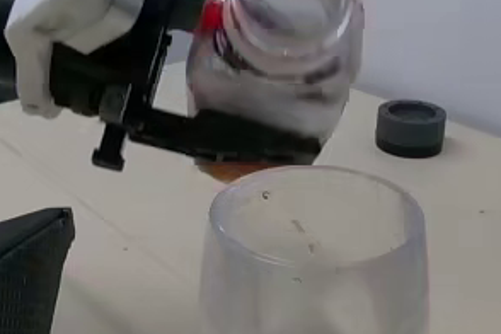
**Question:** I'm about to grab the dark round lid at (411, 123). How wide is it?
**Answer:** 0.062 m

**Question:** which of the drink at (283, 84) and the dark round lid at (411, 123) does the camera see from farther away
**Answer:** the dark round lid

